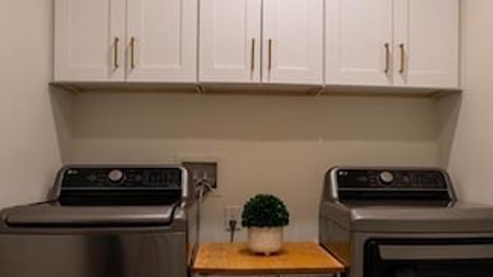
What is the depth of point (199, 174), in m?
2.012
